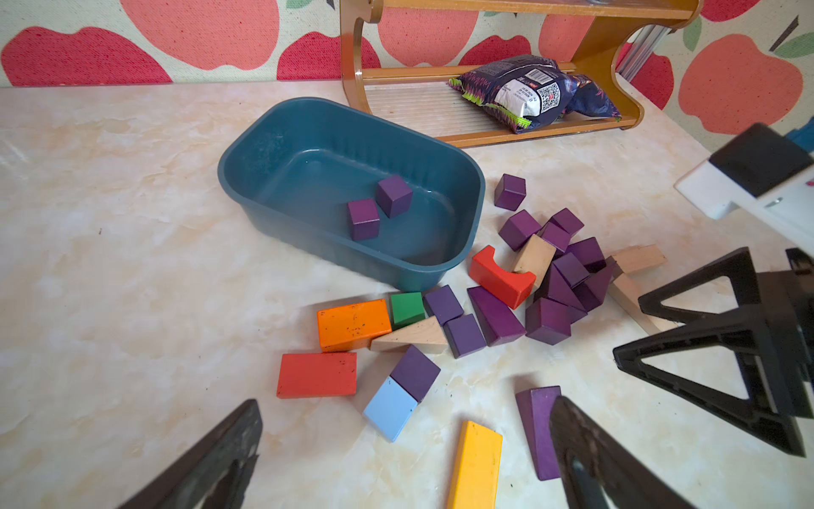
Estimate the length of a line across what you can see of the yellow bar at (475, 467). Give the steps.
True size ~ 3.2 cm
Edge pixels: (455, 464), (498, 471)
Size in pixels = sqrt((498 - 455)**2 + (471 - 464)**2) = 44 px
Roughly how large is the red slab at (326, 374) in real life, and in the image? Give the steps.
True size ~ 5.9 cm
Edge pixels: (279, 376), (356, 374)
Size in pixels = sqrt((356 - 279)**2 + (376 - 374)**2) = 77 px
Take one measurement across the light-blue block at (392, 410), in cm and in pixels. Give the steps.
True size ~ 2.9 cm
Edge pixels: (373, 396), (406, 421)
Size in pixels = sqrt((406 - 373)**2 + (421 - 396)**2) = 41 px
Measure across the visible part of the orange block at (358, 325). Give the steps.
True size ~ 5.8 cm
Edge pixels: (319, 333), (389, 320)
Size in pixels = sqrt((389 - 319)**2 + (333 - 320)**2) = 71 px
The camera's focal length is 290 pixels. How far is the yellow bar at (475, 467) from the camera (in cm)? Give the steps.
Depth = focal length * true size / size in pixels = 290 * 3.2 / 44 = 21.1 cm
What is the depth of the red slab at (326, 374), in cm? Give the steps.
Depth = focal length * true size / size in pixels = 290 * 5.9 / 77 = 22.2 cm
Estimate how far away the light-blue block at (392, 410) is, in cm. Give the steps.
Depth = focal length * true size / size in pixels = 290 * 2.9 / 41 = 20.5 cm
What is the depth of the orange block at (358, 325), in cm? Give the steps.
Depth = focal length * true size / size in pixels = 290 * 5.8 / 71 = 23.7 cm
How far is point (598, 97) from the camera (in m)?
0.426
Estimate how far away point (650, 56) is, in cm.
65.2
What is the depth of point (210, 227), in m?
0.296
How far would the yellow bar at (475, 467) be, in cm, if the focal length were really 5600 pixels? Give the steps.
Depth = focal length * true size / size in pixels = 5600 * 3.2 / 44 = 407.3 cm
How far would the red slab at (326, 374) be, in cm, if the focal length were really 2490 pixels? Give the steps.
Depth = focal length * true size / size in pixels = 2490 * 5.9 / 77 = 190.8 cm
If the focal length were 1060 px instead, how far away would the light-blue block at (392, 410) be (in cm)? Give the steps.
Depth = focal length * true size / size in pixels = 1060 * 2.9 / 41 = 75.0 cm
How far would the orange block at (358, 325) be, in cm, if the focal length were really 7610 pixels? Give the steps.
Depth = focal length * true size / size in pixels = 7610 * 5.8 / 71 = 621.7 cm
